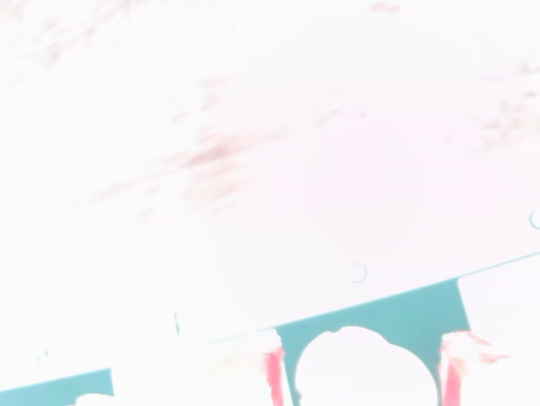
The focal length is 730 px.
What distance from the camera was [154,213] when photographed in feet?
0.535

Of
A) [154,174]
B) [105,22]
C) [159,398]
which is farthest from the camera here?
[105,22]

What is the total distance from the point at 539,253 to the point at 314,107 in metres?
0.059

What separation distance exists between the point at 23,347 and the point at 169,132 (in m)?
0.063

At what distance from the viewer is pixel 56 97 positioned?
18.6 cm

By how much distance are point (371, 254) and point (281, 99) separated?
0.142ft

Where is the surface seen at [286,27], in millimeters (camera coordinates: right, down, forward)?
(3, -43, 173)

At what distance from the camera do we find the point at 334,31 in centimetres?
16.8

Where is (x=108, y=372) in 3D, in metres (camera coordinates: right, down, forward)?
(-0.037, 0.037, 0.152)

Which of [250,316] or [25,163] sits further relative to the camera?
[25,163]

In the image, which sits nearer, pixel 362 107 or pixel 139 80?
pixel 362 107

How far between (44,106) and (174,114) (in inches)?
1.66

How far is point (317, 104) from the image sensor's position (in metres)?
0.162

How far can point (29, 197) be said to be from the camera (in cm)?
17.6

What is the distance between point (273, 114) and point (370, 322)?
0.053 metres

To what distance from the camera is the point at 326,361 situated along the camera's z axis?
13.3 cm

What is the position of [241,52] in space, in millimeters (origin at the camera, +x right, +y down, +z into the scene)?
(-7, -37, 173)

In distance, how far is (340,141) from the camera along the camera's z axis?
15.7cm

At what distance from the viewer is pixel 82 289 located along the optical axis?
16.1cm

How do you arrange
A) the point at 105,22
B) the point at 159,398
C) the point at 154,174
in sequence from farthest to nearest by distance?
the point at 105,22, the point at 154,174, the point at 159,398

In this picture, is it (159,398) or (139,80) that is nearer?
(159,398)

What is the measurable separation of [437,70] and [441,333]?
0.060 meters

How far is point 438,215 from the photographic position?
0.144 meters
